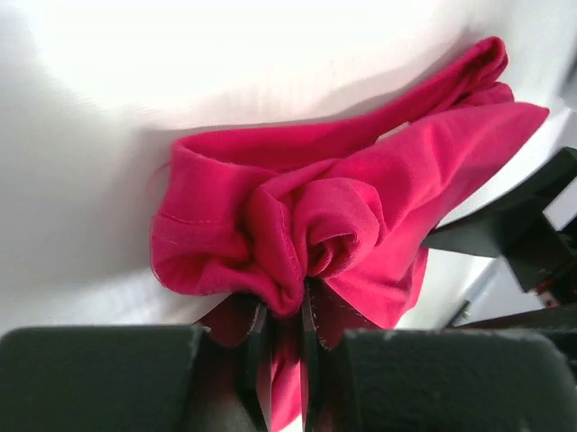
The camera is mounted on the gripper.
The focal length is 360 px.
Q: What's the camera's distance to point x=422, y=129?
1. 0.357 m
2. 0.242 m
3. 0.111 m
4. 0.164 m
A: 4
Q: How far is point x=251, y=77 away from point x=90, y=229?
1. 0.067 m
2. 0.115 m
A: 1
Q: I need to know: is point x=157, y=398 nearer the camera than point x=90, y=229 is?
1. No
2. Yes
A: 2
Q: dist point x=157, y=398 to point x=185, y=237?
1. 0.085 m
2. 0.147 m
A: 1
